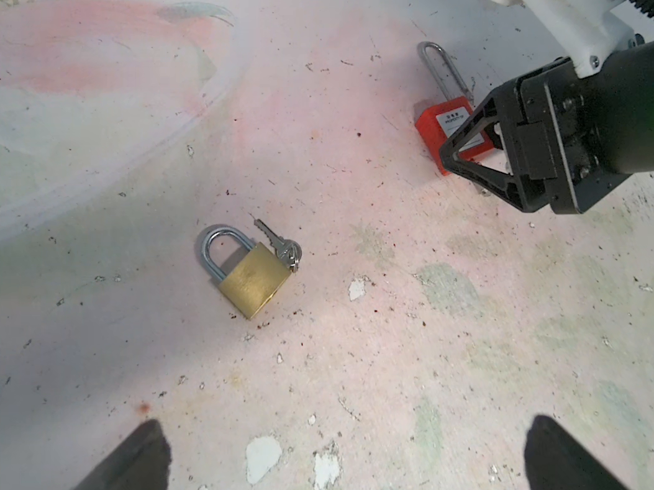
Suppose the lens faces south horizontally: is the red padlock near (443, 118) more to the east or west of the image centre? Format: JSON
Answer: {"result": "west"}
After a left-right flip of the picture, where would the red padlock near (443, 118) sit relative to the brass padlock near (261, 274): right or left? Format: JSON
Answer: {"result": "left"}
